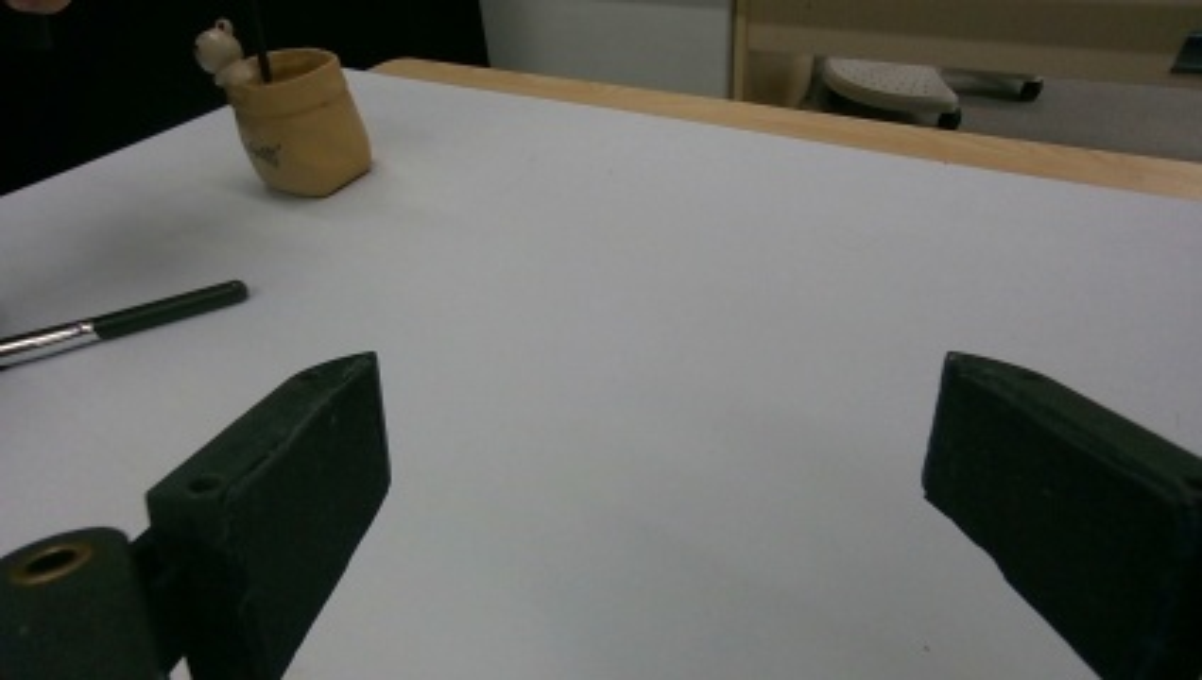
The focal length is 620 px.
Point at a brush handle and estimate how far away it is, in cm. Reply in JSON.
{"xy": [265, 58], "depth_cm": 40.2}
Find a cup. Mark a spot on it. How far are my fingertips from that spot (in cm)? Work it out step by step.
Where the fingertips would meet: at (648, 375), depth ≈ 11.2 cm
Cup: at (304, 120), depth ≈ 38.7 cm
Ahead = object depth − fingertip depth = 38.7 − 11.2 = 27.5 cm
Right of the fingertips ≈ -19.5 cm
Down from the fingertips ≈ -14.5 cm
Straight-line distance = √(ahead² + right² + down²) = √(27.5² + (-19.5)² + (-14.5)²) = 36.7 cm
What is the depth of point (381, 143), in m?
0.48
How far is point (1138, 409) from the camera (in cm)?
22.7
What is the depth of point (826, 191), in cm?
36.3
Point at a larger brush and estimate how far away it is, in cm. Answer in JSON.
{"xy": [145, 315], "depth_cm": 32.0}
